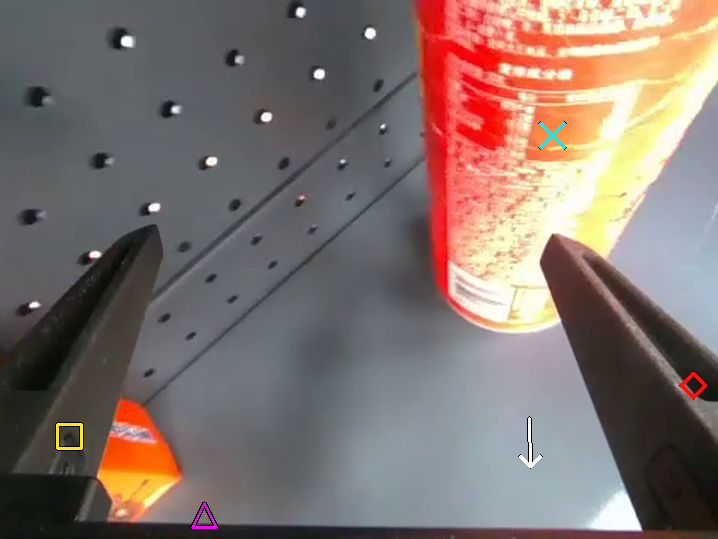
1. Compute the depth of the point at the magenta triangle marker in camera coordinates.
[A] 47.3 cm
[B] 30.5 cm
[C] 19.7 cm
[C] 19.7 cm
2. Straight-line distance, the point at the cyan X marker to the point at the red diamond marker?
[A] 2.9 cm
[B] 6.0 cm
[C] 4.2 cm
[B] 6.0 cm
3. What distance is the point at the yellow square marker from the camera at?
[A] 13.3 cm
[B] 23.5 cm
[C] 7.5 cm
[C] 7.5 cm
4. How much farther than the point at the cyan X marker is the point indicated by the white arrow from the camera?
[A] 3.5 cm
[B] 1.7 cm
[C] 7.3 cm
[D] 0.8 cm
[C] 7.3 cm
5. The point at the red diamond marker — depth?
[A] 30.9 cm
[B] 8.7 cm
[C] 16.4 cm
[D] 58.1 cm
[B] 8.7 cm
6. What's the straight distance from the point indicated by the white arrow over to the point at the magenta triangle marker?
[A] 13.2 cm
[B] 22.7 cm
[A] 13.2 cm
